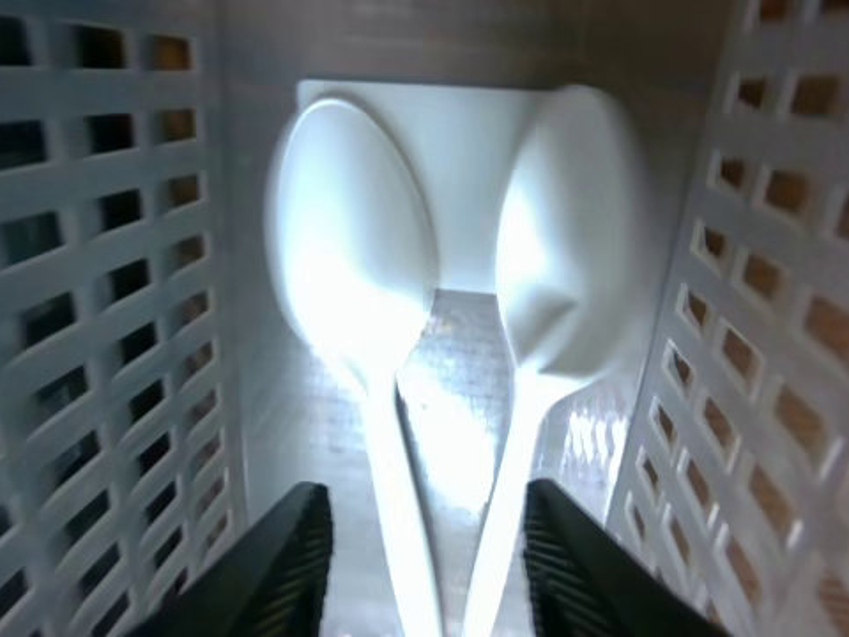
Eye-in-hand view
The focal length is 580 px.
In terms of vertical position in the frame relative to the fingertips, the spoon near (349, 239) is further up.
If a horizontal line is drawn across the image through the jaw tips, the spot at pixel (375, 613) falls below it.
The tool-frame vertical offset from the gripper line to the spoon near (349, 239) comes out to 0.034 m up.
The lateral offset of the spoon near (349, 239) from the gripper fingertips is 0.015 m to the left.
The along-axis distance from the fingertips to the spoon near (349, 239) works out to 0.050 m.
